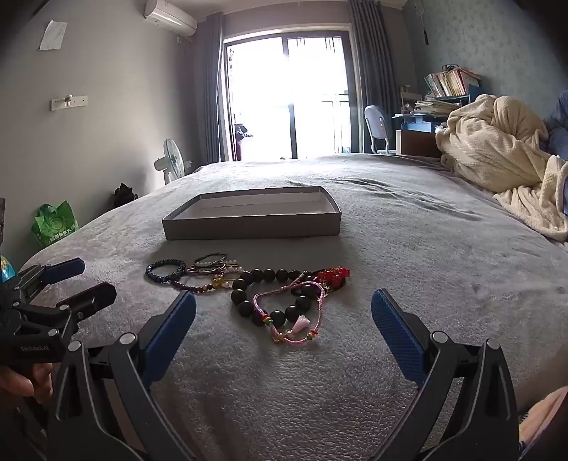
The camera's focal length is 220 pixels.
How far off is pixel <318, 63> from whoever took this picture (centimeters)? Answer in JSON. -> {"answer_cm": 221.4}
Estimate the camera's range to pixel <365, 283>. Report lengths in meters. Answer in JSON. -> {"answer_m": 0.220}
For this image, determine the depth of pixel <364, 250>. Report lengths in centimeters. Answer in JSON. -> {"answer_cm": 28.5}
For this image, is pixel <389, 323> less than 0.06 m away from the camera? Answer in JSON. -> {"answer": false}
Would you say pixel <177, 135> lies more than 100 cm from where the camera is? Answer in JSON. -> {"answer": true}
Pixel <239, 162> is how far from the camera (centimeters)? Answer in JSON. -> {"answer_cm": 126.0}
